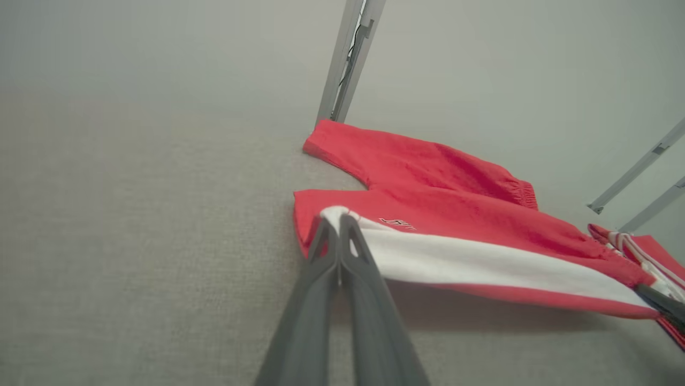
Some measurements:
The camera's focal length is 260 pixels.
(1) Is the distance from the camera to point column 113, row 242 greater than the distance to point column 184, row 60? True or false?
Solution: False.
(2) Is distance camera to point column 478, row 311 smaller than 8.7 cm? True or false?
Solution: False.
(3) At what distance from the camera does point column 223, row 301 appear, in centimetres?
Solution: From the lens, point column 223, row 301 is about 15.2 cm away.
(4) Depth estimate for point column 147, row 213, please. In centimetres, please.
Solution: The depth at point column 147, row 213 is 18.3 cm.
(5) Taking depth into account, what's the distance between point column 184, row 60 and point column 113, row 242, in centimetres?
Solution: As the crow flies, point column 184, row 60 to point column 113, row 242 is 51.2 cm.
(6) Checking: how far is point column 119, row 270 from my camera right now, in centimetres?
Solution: The distance from the camera to point column 119, row 270 comes out to 14.8 cm.
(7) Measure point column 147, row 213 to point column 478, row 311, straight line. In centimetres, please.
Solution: The distance of point column 147, row 213 from point column 478, row 311 is about 25.6 cm.
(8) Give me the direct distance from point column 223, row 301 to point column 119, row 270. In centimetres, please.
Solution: The Euclidean distance from point column 223, row 301 to point column 119, row 270 measures 6.3 cm.
